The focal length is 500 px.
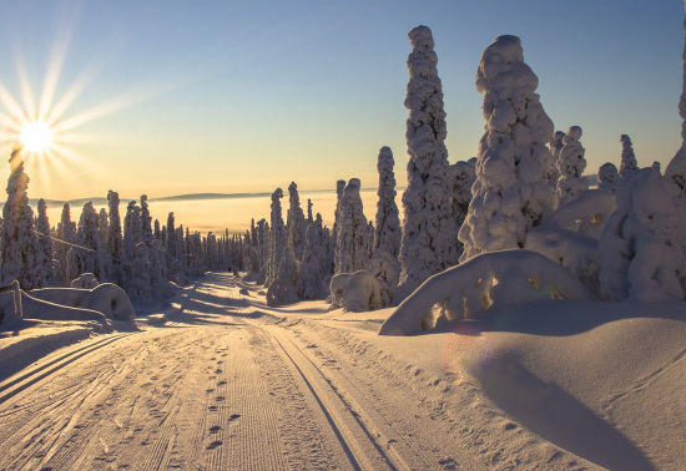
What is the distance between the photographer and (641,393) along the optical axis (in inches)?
217

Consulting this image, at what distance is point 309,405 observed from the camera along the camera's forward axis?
641cm

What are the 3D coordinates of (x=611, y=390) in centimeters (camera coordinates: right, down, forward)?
(302, 176, 576)

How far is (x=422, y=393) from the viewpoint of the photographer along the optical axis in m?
6.81

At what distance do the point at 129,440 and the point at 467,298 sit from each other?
783 cm

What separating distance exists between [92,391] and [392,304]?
1986cm

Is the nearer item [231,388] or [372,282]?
[231,388]

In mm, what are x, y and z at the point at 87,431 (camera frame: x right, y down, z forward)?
(-2896, 2231, 5482)

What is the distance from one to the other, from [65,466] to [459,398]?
176 inches

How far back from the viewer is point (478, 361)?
7.45 metres

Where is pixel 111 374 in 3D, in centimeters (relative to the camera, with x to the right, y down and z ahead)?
(-406, 244, 853)

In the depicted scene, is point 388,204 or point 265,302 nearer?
point 388,204

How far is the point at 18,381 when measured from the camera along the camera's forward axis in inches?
311

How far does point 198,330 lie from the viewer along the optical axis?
1761cm

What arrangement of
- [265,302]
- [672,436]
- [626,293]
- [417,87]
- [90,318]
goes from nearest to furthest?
[672,436], [626,293], [90,318], [417,87], [265,302]

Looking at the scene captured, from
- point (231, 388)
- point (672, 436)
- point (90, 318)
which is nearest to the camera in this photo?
point (672, 436)

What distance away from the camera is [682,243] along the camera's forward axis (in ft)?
30.8

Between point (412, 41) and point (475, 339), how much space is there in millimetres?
19003

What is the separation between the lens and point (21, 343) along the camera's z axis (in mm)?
10829

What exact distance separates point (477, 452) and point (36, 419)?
5.21 meters

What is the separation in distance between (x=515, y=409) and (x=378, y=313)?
12.6 metres

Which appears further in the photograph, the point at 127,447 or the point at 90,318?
the point at 90,318

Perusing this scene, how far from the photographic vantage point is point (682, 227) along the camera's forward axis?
9527mm
